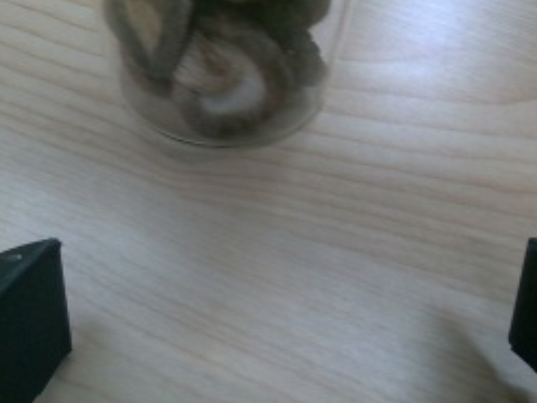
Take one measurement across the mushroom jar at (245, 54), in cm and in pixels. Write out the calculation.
True size ≈ 5.5 cm
Opposite edges: (118, 54), (331, 54)
Size in the image = 331 - 118 = 213 px
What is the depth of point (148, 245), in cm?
11.1
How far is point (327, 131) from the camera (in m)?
0.131
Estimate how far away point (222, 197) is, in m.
0.119
